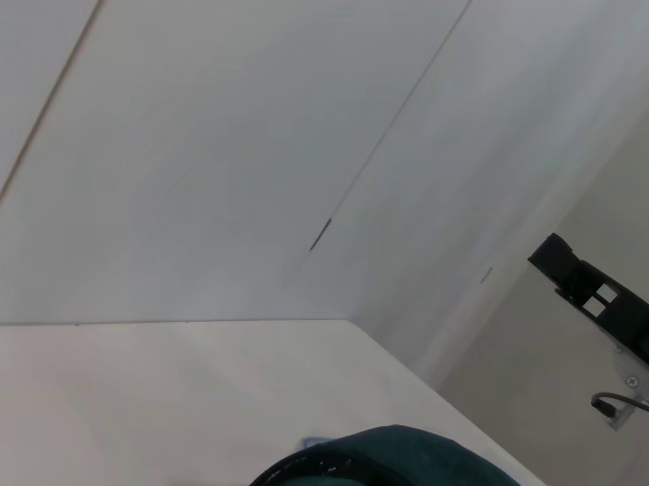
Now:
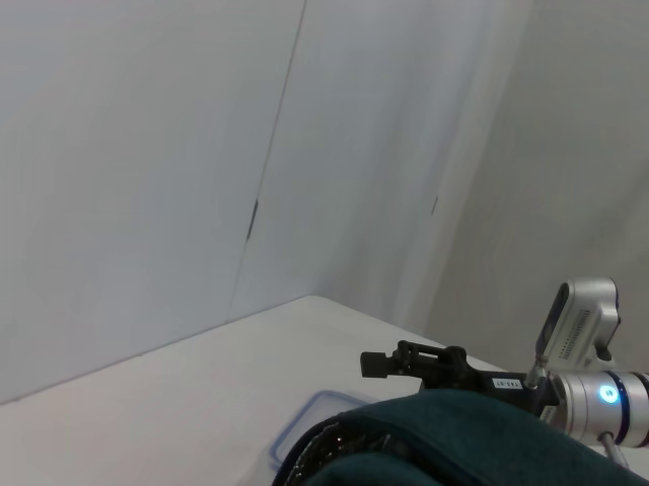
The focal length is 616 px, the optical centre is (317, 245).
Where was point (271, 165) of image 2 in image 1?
[354, 191]
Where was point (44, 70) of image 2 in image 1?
[204, 56]
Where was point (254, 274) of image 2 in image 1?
[304, 283]
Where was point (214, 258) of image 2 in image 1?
[277, 257]
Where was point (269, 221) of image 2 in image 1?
[334, 239]
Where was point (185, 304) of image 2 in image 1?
[239, 289]
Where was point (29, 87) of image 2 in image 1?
[188, 67]
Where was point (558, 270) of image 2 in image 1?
[586, 376]
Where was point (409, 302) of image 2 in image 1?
[431, 358]
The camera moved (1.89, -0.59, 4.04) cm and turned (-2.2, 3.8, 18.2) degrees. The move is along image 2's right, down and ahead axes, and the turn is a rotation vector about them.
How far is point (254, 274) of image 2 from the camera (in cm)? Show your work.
Match in image 1: (304, 283)
Lens distortion: small
Corrected for the turn = (304, 283) rotated by (2.2, -3.8, -18.2) degrees = (273, 268)
Disparity in x = 273 - 254 = 19 px
Pixels from centre = 273 - 317 = -44 px
Depth = (focal length * move right - pixels from centre * move ahead) / disparity = (616 * 1.89 - (-44) * 4.04) / 19 = (1164.24 - (-177.76)) / 19 = 1342 / 19 = 70.6 cm
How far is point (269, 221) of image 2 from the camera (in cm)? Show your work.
Match in image 1: (334, 239)
Lens distortion: small
Corrected for the turn = (334, 239) rotated by (2.2, -3.8, -18.2) degrees = (287, 217)
Disparity in x = 287 - 269 = 18 px
Pixels from centre = 287 - 317 = -30 px
Depth = (focal length * move right - pixels from centre * move ahead) / disparity = (616 * 1.89 - (-30) * 4.04) / 18 = (1164.24 - (-121.2)) / 18 = 1285.44 / 18 = 71.4 cm
